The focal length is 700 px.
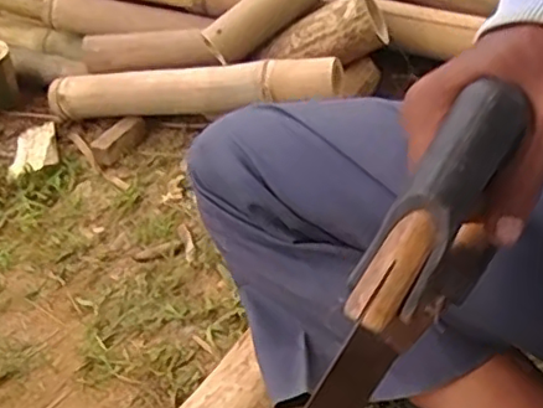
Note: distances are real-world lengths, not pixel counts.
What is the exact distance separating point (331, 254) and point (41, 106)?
737 millimetres

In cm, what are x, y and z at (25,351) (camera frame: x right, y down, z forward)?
(-27.0, 16.2, 75.5)

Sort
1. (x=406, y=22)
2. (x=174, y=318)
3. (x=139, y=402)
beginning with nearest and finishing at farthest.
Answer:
1. (x=139, y=402)
2. (x=174, y=318)
3. (x=406, y=22)

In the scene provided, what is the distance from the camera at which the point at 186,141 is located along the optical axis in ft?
3.328

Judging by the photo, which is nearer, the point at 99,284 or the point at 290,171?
the point at 290,171

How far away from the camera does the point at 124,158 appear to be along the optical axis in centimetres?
98.6

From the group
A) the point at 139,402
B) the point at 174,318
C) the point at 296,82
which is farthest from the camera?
the point at 296,82

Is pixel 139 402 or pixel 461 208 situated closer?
pixel 461 208

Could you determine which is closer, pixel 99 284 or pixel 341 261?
pixel 341 261

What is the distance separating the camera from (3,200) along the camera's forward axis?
0.940 meters

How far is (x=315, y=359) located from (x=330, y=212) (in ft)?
0.376

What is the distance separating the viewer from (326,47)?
3.035 feet

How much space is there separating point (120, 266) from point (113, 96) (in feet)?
0.905

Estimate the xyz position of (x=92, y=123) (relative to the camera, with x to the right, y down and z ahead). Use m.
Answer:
(-0.267, -0.120, 1.041)

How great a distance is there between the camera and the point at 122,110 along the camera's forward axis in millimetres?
1016

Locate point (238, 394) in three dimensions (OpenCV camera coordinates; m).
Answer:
(-0.025, 0.143, 0.518)

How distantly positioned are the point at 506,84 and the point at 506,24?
0.046m

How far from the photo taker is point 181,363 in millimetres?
723

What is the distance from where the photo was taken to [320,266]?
1.619ft

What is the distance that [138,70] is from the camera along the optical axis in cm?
100.5

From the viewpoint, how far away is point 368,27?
91.3 cm

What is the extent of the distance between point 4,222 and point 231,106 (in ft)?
1.101

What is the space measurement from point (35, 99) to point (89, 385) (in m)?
0.536
